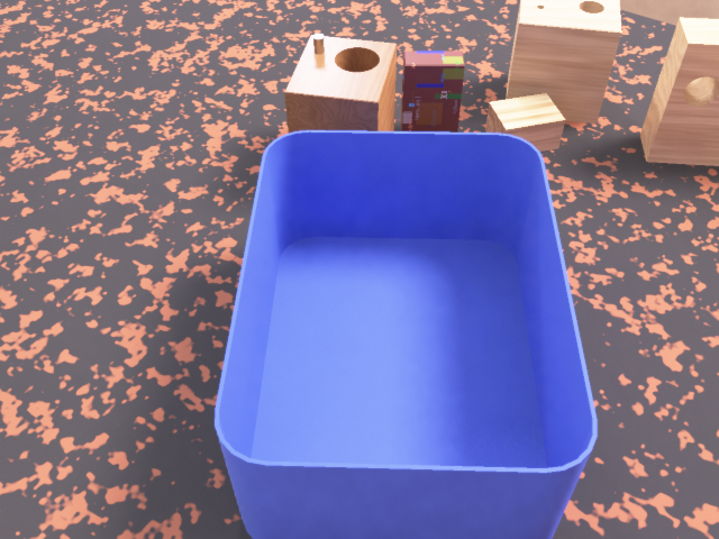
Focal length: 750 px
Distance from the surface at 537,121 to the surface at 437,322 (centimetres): 17.0
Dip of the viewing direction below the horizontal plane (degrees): 48
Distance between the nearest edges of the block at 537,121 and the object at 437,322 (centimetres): 8.0
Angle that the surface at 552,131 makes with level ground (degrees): 90
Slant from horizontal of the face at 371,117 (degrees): 90
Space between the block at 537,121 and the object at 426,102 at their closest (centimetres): 2.1
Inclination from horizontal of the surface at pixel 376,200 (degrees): 90
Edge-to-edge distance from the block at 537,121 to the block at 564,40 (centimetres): 0.4
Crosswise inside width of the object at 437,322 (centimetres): 14.0
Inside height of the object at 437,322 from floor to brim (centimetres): 7.9
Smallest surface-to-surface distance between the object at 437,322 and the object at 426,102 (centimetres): 9.6
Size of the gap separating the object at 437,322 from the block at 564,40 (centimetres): 13.1
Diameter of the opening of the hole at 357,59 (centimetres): 2.8
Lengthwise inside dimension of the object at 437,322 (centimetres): 19.2
